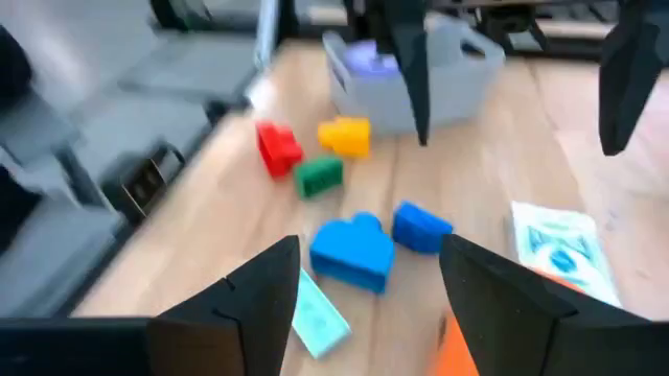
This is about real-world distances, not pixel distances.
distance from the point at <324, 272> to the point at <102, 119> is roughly 203.7 centimetres
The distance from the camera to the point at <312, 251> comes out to 26.4 centimetres.
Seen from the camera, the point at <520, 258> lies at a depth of 26.9 centimetres.
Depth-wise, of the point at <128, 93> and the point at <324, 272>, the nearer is the point at <324, 272>.
